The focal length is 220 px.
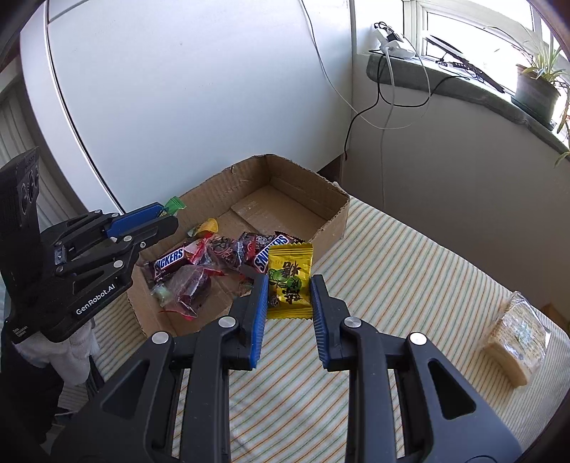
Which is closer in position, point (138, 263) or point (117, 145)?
point (117, 145)

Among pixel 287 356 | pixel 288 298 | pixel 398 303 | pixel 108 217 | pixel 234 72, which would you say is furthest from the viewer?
pixel 234 72

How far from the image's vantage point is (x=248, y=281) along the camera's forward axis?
0.234 m

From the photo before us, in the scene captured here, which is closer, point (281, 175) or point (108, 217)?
point (108, 217)

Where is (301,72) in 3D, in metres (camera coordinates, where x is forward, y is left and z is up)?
(0.368, -0.030, 0.310)

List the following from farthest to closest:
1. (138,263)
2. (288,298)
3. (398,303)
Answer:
(138,263) → (398,303) → (288,298)

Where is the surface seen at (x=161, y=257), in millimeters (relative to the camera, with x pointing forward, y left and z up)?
(251, 163, -42)

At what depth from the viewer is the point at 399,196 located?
58.2cm

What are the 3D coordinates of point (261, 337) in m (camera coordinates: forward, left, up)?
(0.082, 0.010, -0.047)

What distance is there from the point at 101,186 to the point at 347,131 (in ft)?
2.045

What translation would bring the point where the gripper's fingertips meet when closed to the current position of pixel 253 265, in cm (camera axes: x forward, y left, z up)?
(9.4, 3.5, -0.6)

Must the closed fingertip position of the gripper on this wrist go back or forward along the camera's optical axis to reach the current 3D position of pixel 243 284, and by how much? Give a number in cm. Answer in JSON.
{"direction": "forward", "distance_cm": 10.9}

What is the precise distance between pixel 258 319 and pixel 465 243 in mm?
674

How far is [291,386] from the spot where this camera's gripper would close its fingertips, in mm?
123

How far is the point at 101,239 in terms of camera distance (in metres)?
0.141

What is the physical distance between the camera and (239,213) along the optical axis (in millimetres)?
316

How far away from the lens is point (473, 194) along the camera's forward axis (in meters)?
0.405

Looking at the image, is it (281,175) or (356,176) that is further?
(356,176)

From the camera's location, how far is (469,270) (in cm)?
21.6

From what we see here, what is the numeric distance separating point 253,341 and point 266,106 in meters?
0.387

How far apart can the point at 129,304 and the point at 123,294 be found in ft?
0.075

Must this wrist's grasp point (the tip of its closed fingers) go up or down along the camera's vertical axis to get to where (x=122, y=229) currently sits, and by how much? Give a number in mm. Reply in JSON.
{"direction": "up", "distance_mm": 32}

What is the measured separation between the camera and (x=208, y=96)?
27.1 centimetres

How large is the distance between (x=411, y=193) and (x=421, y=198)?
35 mm

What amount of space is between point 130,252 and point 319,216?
0.239m

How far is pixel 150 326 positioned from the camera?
167mm

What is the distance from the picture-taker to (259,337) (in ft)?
0.260
